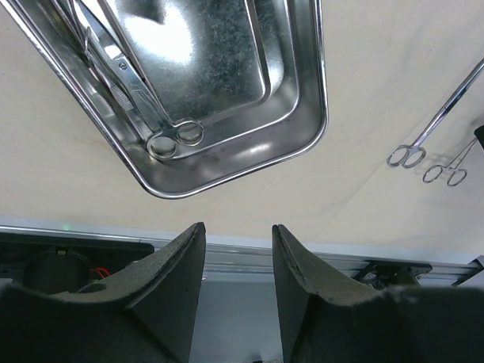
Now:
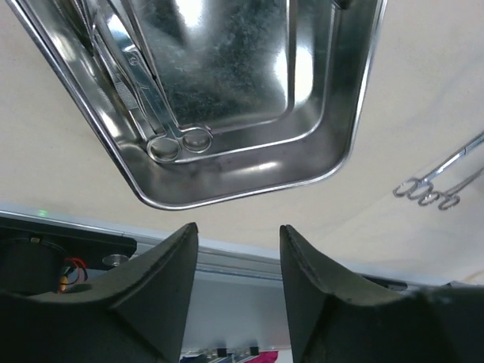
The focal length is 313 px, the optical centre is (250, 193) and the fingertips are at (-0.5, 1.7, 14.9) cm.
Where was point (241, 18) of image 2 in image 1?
[207, 14]
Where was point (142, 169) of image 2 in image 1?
[146, 167]
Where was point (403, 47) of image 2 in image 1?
[356, 19]
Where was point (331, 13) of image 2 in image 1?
out of view
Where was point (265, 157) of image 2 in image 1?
[255, 140]
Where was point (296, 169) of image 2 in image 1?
[284, 145]
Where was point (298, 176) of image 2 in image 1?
[285, 151]
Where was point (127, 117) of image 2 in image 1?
[126, 120]
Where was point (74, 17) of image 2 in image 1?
[70, 36]
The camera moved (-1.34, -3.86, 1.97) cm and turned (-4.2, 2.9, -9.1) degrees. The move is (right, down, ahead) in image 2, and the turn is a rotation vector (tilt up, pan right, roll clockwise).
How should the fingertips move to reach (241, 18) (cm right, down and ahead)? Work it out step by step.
Match in image 1: (207, 14)
Lens distortion: small
With the camera's turn undone = (207, 14) rotated by (4.2, -2.9, 9.1) degrees = (221, -25)
Parallax in y = -25 - 18 = -43 px
Pixels from centre = -25 - 193 = -218 px
Depth = (focal length × move down - pixels from centre × move ahead) / parallax = (313 × (-3.86) - (-218) × 1.97) / (-43) = (-1208.18 - (-429.46)) / (-43) = -778.72 / (-43) = 18.1 cm
Right of the camera = (x - centre x) × depth / focal length = (241 - 250) × 18.1 / 313 = -0.5 cm
Down from the camera = (y - centre y) × depth / focal length = (18 - 193) × 18.1 / 313 = -10.1 cm
Offset = (right, down, depth) - fingertips = (-0.5, -10.1, 18.1) - (-0.5, 1.7, 14.9) = (0.0, -11.8, 3.2) cm
Is that point where the fingertips would close? no
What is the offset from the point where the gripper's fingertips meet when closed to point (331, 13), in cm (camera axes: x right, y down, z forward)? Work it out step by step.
Match in image 1: out of view, so can't triangulate
Estimated depth ≈ 18.5 cm
Right of the camera ≈ 4.9 cm
Down from the camera ≈ -10.8 cm
Offset = (right, down, depth) - fingertips = (4.9, -10.8, 18.5) - (-0.5, 1.7, 14.9) = (5.4, -12.5, 3.6) cm
Is that point where the fingertips would close? no
